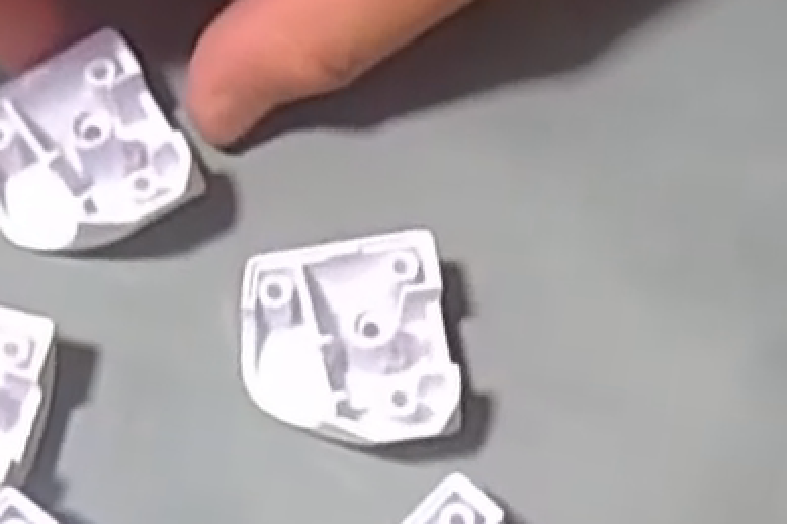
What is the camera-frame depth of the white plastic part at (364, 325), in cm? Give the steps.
Edge pixels: (239, 369), (462, 371)
Real span across the line of sight ≈ 3.5 cm
Apparent span = sqrt((462 - 239)^2 + (371 - 369)^2) = 223 px
Focal length ≈ 1440 px
Depth = focal length * real span / apparent span = 1440 * 3.5 / 223 = 22.6 cm
